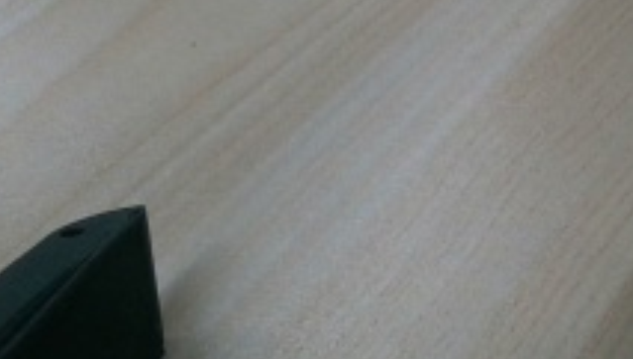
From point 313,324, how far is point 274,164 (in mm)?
30

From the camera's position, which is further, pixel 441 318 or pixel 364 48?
pixel 364 48

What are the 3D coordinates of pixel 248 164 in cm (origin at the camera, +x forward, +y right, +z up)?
(11.7, -1.2, 0.3)

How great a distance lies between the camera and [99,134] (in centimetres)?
12.4

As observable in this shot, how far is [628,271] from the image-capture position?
100 mm

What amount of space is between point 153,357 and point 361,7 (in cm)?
7.8

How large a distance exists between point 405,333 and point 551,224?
31mm

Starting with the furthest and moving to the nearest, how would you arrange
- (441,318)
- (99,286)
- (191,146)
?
(191,146)
(441,318)
(99,286)

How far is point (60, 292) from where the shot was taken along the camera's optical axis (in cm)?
7.0

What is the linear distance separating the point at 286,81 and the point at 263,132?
1.2 cm

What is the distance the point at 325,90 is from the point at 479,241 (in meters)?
0.041

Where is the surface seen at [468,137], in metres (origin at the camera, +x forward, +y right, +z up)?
(0.115, 0.028, 0.008)

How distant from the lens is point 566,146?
0.112 meters

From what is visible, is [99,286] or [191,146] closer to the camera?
[99,286]

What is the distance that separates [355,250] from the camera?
10.7 centimetres

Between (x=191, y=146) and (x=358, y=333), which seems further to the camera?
(x=191, y=146)

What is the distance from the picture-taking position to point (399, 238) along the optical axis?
0.351 ft

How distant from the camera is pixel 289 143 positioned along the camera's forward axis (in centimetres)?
11.8

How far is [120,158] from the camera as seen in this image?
0.396 ft

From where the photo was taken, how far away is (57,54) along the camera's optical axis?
13.4 centimetres

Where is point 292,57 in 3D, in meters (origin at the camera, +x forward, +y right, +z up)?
(0.128, -0.004, 0.024)

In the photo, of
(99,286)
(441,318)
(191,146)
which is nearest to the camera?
(99,286)

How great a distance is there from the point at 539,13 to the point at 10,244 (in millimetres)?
107
